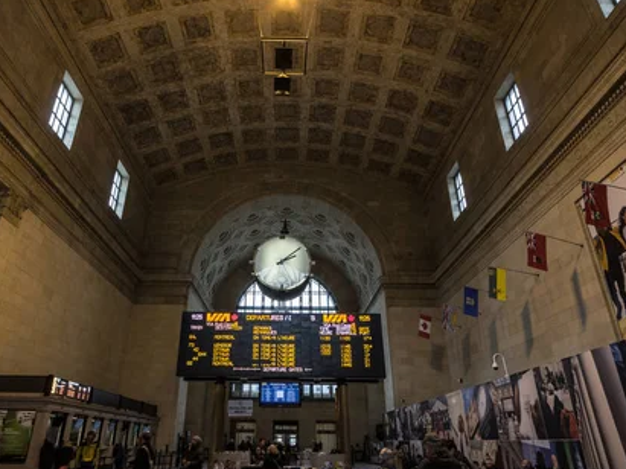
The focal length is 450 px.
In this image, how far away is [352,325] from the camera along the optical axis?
1452 cm

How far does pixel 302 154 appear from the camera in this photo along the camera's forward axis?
26514mm

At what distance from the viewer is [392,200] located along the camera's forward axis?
26.4 metres

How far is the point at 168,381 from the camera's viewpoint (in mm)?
21710

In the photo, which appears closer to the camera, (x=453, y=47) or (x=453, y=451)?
(x=453, y=451)

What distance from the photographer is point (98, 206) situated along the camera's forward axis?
19206mm

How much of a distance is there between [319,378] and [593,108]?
10704mm

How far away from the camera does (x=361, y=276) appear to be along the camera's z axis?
3079 cm

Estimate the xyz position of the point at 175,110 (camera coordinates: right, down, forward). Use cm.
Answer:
(-666, -600, 2164)

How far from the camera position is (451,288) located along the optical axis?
22.2 meters

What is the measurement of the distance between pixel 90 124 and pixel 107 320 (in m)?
8.94

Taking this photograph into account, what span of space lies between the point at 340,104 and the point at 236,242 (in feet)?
41.1

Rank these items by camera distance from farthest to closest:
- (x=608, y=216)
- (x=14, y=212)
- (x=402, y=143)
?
(x=402, y=143)
(x=14, y=212)
(x=608, y=216)

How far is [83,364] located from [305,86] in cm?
1580

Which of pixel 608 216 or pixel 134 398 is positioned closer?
pixel 608 216

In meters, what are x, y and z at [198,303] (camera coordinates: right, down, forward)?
(-6.96, 4.21, 26.88)

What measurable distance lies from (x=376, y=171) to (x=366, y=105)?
512 centimetres

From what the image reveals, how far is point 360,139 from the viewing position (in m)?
24.7

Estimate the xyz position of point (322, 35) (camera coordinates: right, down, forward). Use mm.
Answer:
(330, -8122, 18809)

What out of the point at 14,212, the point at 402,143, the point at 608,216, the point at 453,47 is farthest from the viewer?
the point at 402,143

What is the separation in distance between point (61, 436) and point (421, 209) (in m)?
20.4

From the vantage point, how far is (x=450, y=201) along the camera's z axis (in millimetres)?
22878
